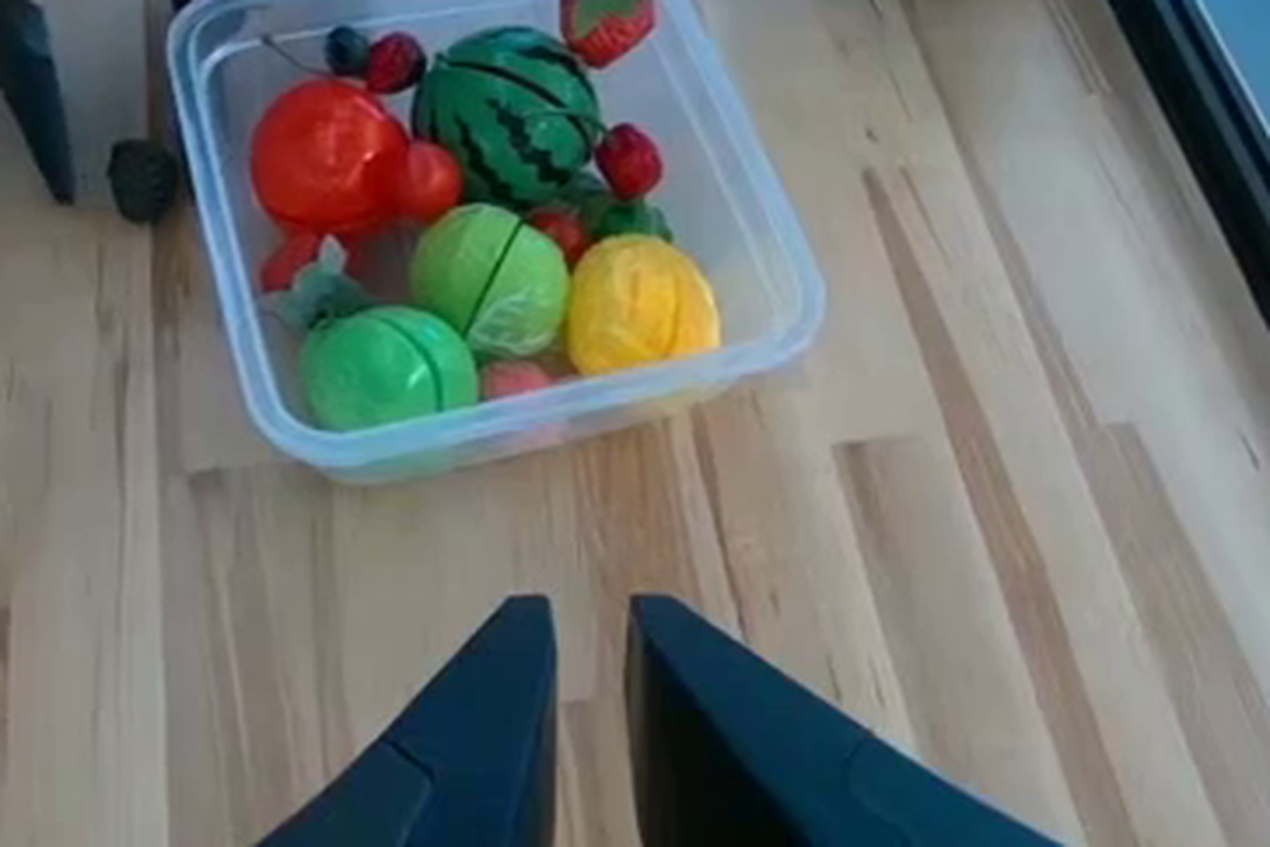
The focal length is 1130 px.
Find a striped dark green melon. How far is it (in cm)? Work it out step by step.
Pixel: (502, 106)
Endpoints: (456, 42), (564, 188)
Span in the image = √((564 − 456)² + (188 − 42)²) = 182 px
Real span ≈ 6.3 cm
Distance from the camera = focal length × real span / span in the image = 1130 × 6.3 / 182 = 39.1 cm
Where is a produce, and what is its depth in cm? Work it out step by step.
Pixel: (488, 274)
Endpoints: (430, 231), (557, 330)
Span in the image = √((557 − 430)² + (330 − 231)²) = 161 px
Real span ≈ 5.3 cm
Distance from the camera = focal length × real span / span in the image = 1130 × 5.3 / 161 = 37.2 cm
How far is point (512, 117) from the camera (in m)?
0.377
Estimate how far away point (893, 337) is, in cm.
42.9
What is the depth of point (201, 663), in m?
0.353
